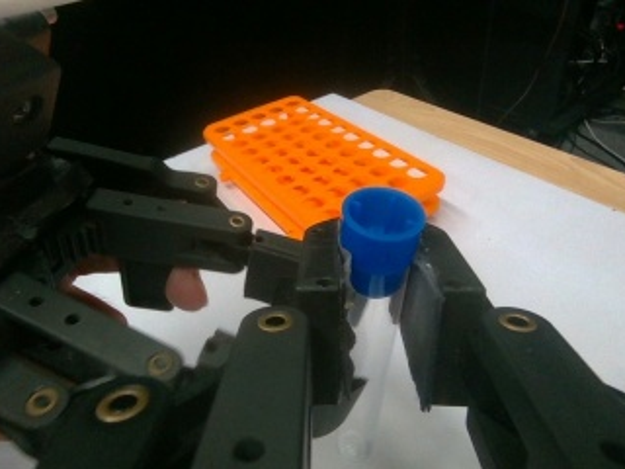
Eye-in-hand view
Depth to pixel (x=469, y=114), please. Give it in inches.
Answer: I'd say 60 inches.
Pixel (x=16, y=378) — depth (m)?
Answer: The camera is 0.09 metres from pixel (x=16, y=378).
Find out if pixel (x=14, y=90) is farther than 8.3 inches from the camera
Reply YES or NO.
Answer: NO
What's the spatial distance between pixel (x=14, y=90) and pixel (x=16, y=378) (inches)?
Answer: roughly 3 inches
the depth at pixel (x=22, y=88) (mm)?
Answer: 123 millimetres or so.
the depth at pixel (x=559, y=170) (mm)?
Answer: Estimated at 444 millimetres.
